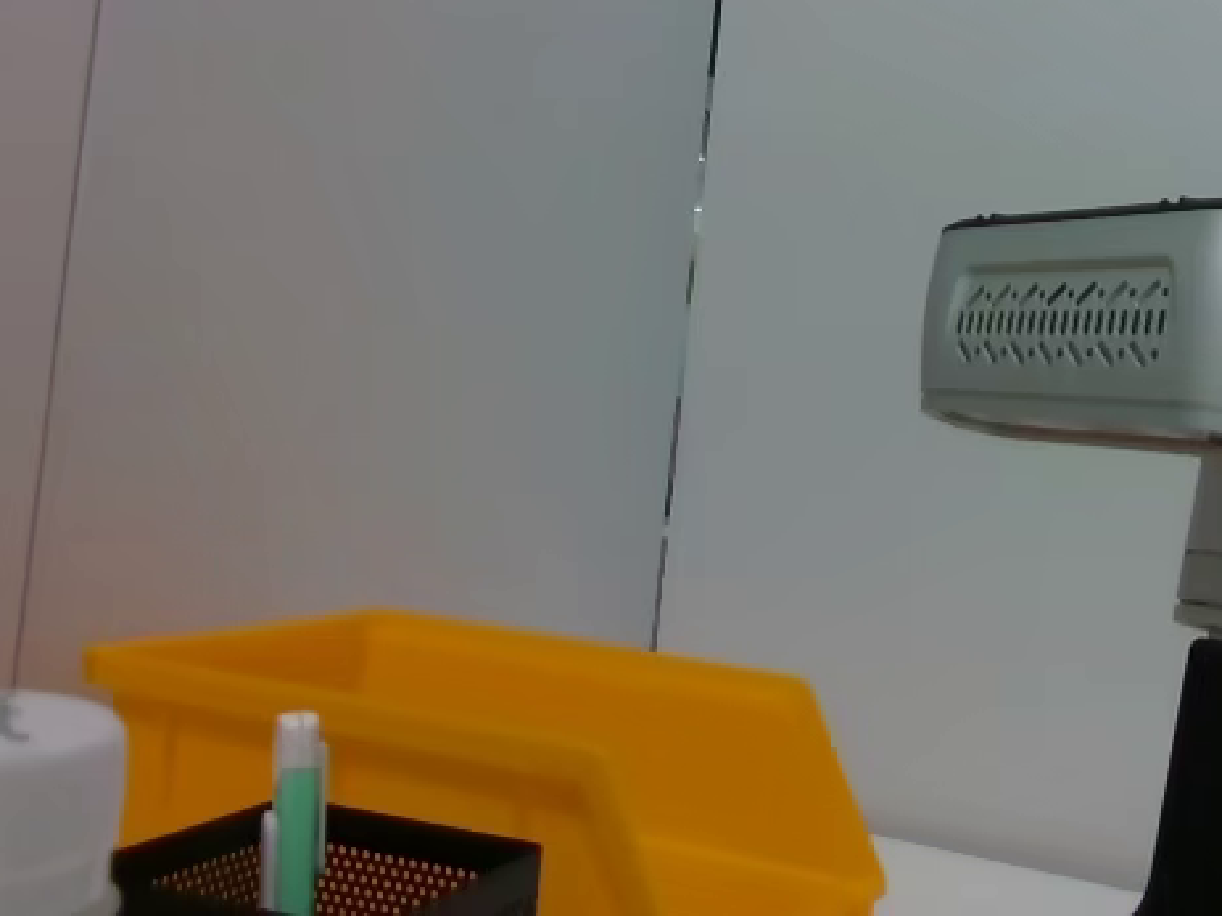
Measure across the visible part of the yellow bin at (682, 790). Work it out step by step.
True size ≈ 23.5 cm
Edge pixels: (117, 706), (865, 826)
Size in pixels = √((865 - 117)² + (826 - 706)²) = 758 px
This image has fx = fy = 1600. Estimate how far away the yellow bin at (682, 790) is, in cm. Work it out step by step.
Depth = focal length × true size / size in pixels = 1600 × 23.5 / 758 = 49.6 cm
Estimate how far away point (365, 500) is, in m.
0.675
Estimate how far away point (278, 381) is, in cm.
62.7
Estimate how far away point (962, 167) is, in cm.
84.6
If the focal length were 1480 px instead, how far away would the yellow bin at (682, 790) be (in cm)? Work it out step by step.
Depth = focal length × true size / size in pixels = 1480 × 23.5 / 758 = 45.9 cm
